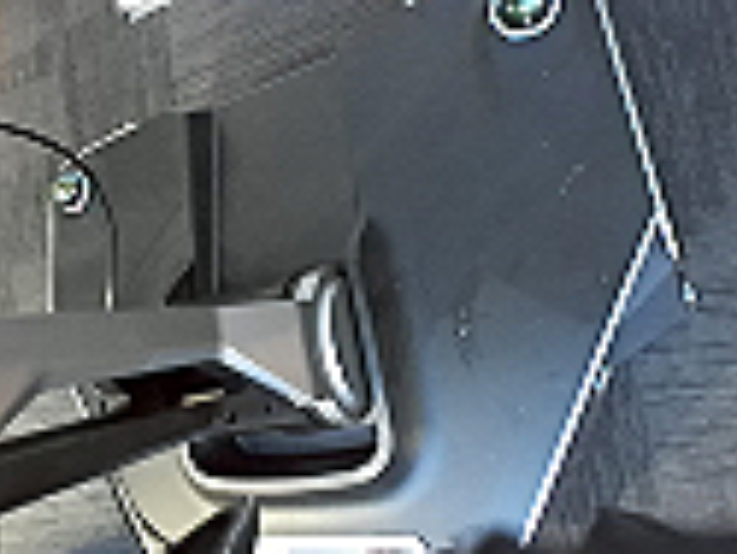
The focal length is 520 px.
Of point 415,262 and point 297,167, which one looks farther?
point 297,167

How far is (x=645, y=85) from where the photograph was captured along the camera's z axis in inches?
25.64

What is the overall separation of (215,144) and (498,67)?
33.2 centimetres

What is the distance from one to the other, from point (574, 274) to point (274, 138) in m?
0.349

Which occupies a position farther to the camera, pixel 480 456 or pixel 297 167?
pixel 297 167

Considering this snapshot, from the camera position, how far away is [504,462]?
39.7 cm

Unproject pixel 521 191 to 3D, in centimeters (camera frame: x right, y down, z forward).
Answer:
(12.2, -6.9, 42.2)

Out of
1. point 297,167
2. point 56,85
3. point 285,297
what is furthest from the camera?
point 56,85

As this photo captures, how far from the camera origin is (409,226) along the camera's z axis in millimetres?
454

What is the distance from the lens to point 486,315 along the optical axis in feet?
1.372

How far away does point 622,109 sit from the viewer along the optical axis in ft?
1.325

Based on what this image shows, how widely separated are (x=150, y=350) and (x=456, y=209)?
11.04 inches

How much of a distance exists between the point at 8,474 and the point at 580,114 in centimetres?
42.9

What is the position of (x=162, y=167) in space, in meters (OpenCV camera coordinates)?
(-0.239, -0.126, 0.581)

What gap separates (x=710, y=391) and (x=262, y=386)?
54.7cm

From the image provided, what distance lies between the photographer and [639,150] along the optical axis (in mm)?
395

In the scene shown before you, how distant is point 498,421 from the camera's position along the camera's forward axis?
0.403 metres

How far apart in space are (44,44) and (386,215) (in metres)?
0.997

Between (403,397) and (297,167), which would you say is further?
(297,167)

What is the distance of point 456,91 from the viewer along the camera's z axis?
1.496ft

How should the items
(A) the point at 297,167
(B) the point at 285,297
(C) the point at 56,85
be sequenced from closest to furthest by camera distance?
(B) the point at 285,297 → (A) the point at 297,167 → (C) the point at 56,85

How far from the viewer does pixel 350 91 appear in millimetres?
498

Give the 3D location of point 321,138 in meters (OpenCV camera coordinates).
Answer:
(-0.051, -0.147, 0.545)
